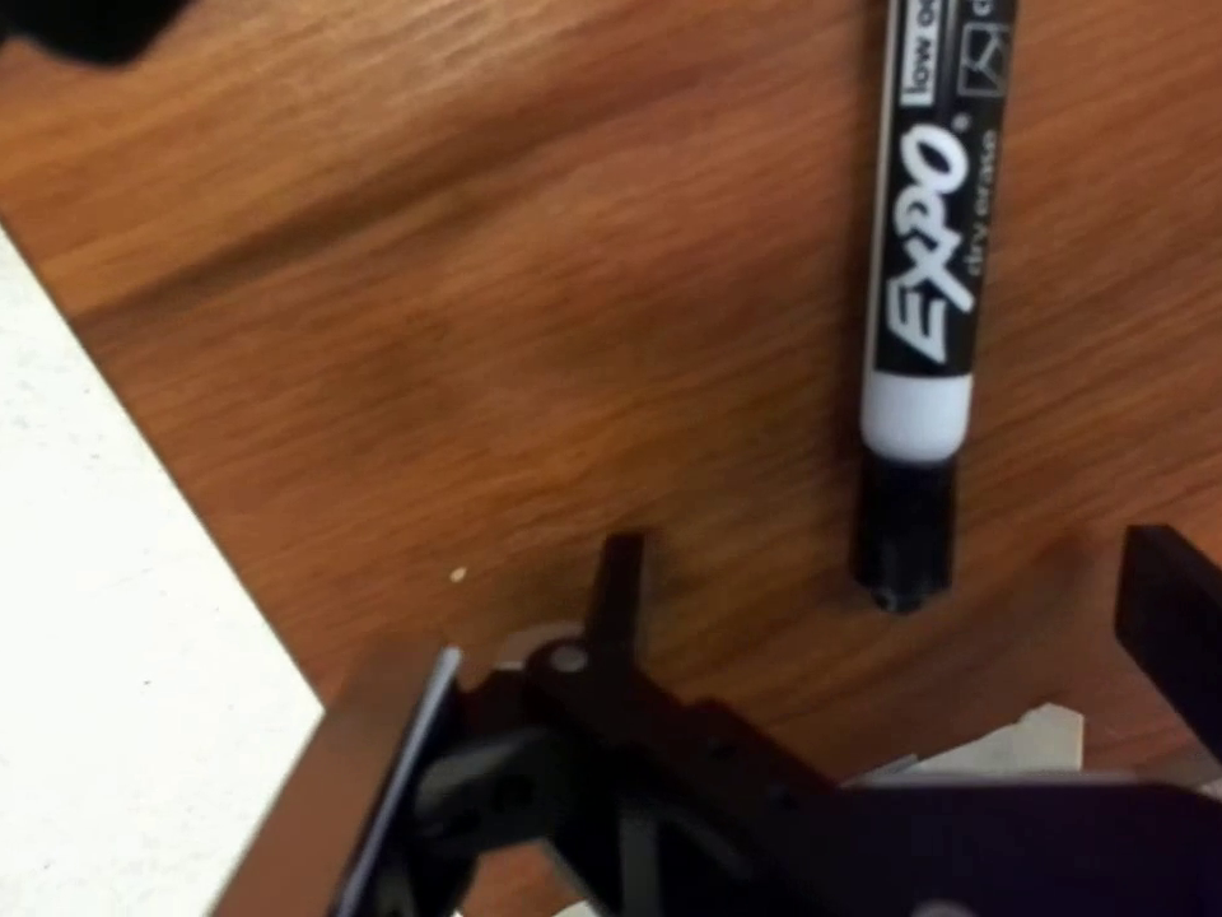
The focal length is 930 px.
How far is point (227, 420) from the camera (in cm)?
14.7
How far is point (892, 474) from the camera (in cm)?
14.7
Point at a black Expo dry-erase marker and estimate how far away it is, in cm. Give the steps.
Position in the image: (933, 229)
Edges: (868, 300), (978, 308)
Size in pixels = sqrt((978 - 868)^2 + (308 - 300)^2) = 110 px
Real size: about 1.6 cm
Distance from the camera = focal length * real size / size in pixels = 930 * 1.6 / 110 = 13.5 cm
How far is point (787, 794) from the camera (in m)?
0.086
